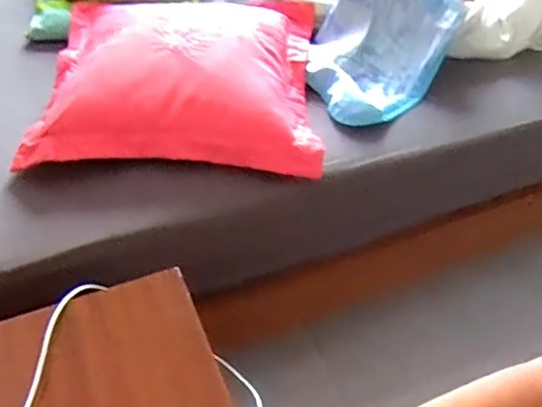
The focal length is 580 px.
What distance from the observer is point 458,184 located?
114.6 cm

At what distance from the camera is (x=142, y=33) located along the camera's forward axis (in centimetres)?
99.1

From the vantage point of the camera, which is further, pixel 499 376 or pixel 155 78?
pixel 155 78

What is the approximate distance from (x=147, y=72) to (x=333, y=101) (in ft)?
1.093

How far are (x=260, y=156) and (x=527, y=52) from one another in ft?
2.200

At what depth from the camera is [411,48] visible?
1.120 m

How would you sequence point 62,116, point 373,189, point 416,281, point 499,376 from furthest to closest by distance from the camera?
point 416,281, point 373,189, point 62,116, point 499,376

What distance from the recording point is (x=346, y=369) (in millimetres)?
1371

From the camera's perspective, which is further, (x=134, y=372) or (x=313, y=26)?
(x=313, y=26)

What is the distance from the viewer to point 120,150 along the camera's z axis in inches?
35.55

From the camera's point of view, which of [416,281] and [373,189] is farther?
[416,281]

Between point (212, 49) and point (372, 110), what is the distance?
291 mm

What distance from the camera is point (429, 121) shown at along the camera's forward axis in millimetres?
1054

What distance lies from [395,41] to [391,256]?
0.459m

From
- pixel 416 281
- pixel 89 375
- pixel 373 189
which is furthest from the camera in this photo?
pixel 416 281

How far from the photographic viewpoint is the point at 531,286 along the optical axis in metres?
1.490

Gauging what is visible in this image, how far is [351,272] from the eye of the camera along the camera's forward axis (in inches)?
50.13

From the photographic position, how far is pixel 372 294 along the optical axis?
4.383 feet

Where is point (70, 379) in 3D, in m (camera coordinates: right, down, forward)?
(-0.226, 0.198, 0.654)

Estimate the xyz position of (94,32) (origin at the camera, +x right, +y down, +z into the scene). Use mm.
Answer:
(-331, -322, 1083)

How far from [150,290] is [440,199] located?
0.692 metres

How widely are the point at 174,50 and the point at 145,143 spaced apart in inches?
6.62

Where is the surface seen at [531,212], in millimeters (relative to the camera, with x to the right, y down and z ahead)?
(592, 20, 1318)
